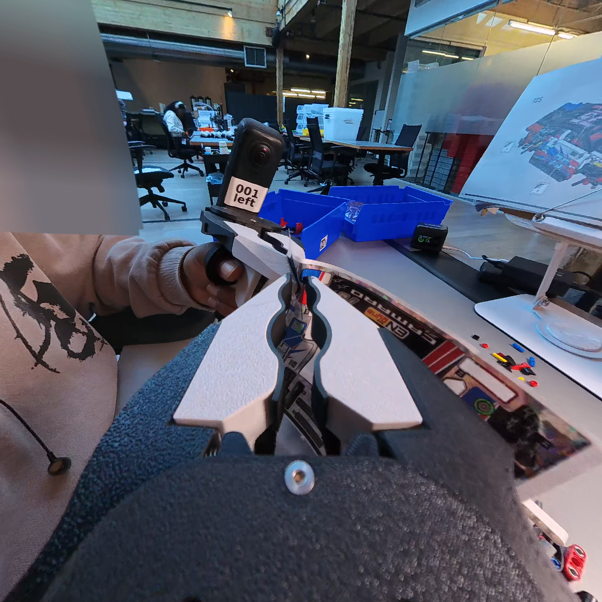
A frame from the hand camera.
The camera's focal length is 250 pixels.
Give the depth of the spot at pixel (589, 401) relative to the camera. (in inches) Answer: 11.8 in.
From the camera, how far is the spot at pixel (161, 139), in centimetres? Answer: 491.8 cm.
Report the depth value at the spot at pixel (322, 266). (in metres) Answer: 0.153 m.
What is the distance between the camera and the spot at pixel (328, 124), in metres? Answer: 4.054 m.
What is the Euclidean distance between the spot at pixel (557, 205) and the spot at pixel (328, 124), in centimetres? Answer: 460.4 cm.
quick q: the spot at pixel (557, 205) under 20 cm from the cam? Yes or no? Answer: No.
